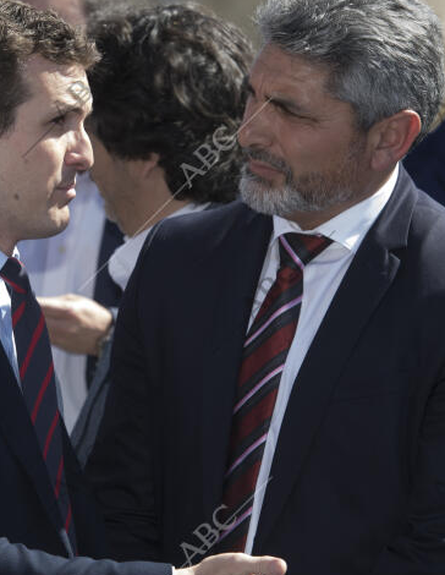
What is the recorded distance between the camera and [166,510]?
635cm

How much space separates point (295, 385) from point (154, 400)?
1.91ft

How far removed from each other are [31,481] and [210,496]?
0.68 meters

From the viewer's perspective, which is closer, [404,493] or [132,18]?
[404,493]

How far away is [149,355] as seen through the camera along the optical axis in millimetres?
6400

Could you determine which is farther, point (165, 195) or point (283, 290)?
point (165, 195)

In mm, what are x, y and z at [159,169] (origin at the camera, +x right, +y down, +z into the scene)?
(-156, -293, 7762)

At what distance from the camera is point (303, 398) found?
5861 mm

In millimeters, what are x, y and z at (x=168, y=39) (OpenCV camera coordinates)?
(-135, -613, 7741)

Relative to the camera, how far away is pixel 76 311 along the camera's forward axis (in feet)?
26.2

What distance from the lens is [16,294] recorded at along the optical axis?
5881 millimetres

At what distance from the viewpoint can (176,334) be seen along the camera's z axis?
632 cm

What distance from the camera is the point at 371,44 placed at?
6.10 metres

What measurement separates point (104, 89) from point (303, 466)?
2.15m

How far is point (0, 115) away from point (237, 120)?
6.95ft

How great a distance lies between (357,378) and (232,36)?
7.05 ft

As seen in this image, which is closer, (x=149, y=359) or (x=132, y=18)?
(x=149, y=359)

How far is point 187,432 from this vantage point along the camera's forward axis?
6.21m

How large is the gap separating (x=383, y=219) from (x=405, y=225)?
7 centimetres

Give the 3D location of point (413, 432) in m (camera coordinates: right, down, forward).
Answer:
(0.36, 0.27, 5.83)

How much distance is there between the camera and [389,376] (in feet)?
19.1
